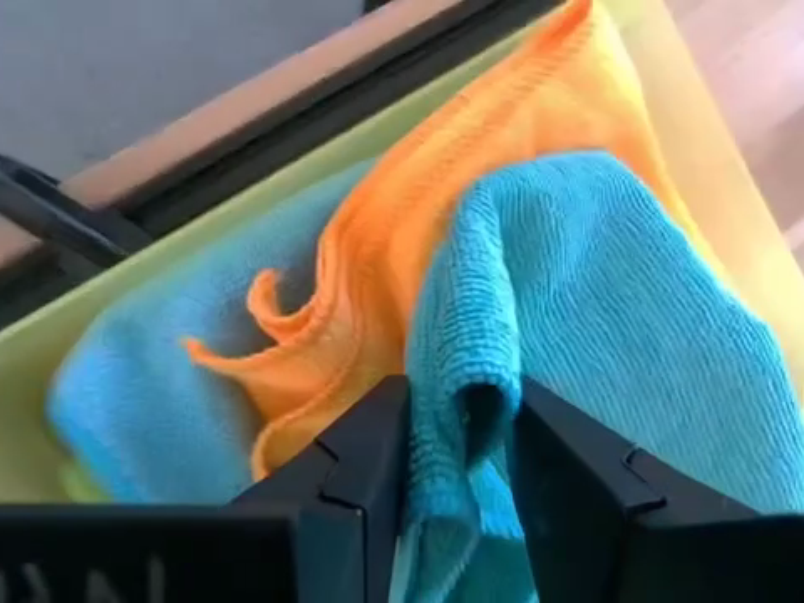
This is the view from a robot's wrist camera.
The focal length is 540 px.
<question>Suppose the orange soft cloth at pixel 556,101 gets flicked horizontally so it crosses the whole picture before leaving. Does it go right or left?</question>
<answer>left</answer>
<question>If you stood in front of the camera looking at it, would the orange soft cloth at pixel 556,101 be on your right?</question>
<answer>no</answer>
